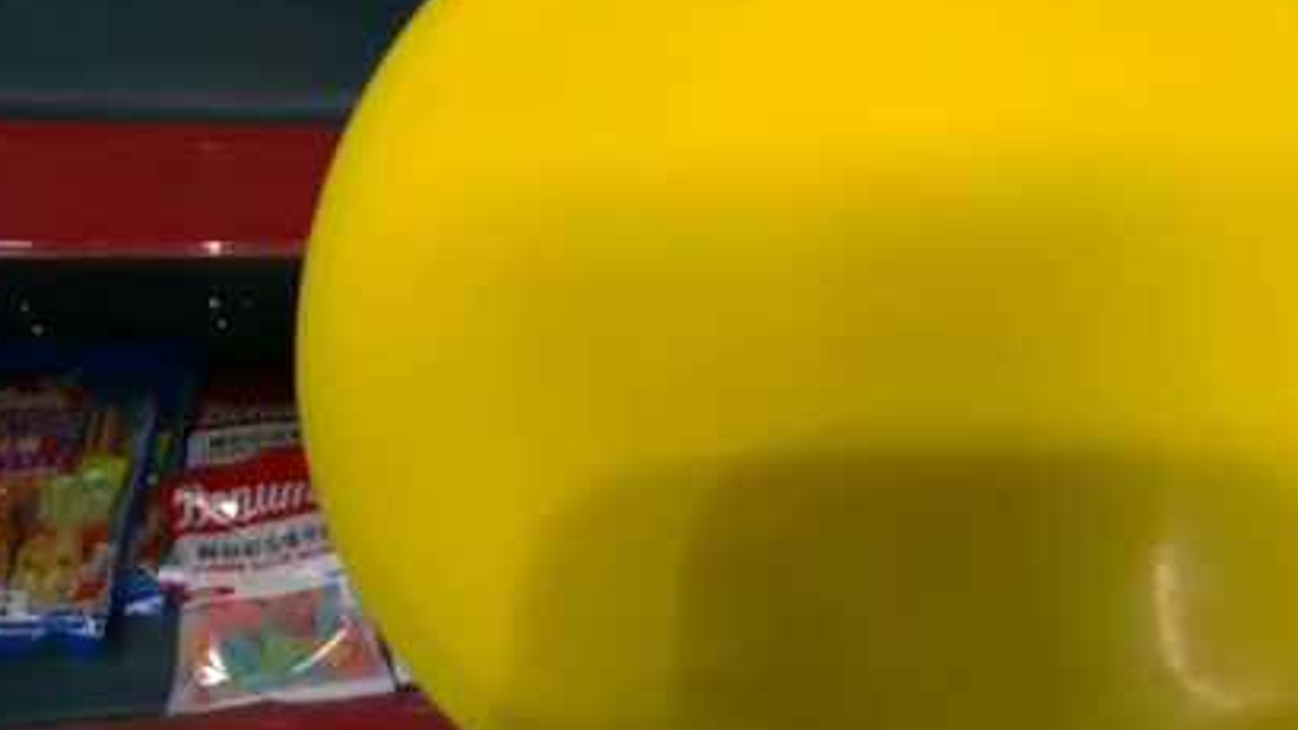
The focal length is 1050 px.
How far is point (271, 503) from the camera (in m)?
0.676
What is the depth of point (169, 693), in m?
0.632
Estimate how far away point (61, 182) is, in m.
0.307
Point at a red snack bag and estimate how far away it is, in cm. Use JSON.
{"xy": [277, 642], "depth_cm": 64.9}
